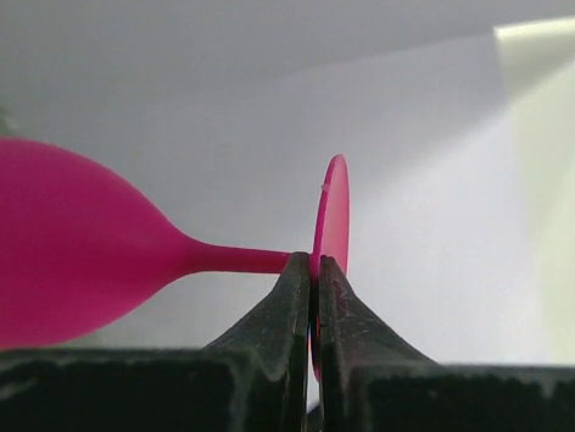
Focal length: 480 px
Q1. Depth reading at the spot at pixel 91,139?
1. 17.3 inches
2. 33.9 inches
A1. 2

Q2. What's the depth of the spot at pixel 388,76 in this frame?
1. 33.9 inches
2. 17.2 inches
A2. 1

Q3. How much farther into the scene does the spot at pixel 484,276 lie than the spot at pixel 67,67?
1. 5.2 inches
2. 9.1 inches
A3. 2

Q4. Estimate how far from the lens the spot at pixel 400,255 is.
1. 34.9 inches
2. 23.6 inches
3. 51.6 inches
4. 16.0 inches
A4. 1

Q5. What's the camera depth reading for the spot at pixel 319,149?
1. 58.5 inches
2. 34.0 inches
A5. 2

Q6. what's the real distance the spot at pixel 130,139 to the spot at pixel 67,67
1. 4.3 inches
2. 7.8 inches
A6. 2

